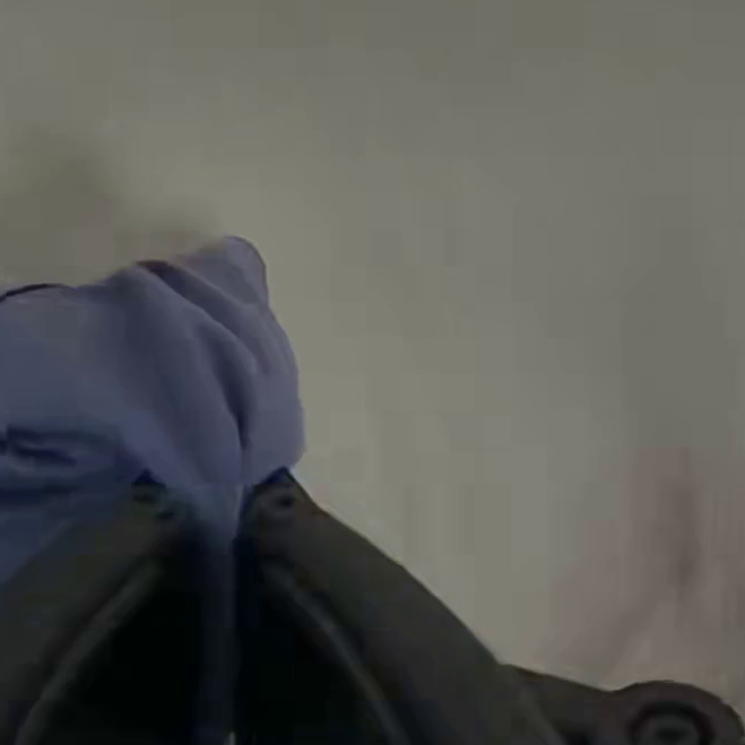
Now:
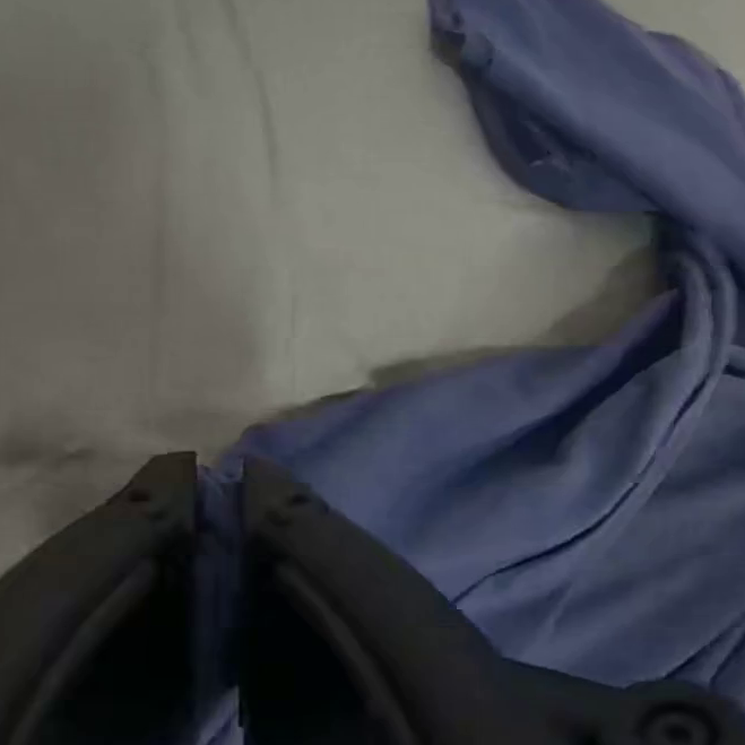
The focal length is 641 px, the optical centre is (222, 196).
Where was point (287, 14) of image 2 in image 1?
[456, 330]
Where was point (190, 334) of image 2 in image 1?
[438, 556]
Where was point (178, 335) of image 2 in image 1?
[432, 558]
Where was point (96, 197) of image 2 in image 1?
[378, 492]
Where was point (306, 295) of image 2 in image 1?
[492, 518]
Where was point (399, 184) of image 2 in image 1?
[533, 433]
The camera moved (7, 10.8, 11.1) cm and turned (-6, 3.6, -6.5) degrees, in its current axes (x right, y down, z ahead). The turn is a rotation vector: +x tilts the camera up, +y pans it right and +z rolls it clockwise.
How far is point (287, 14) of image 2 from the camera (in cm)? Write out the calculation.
Same point in image 1: (456, 330)
Lens distortion: too large to triangulate
Depth by eye: about 20.7 cm
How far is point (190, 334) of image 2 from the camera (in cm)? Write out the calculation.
Same point in image 1: (438, 556)
Lens distortion: too large to triangulate
Depth by eye: about 15.4 cm
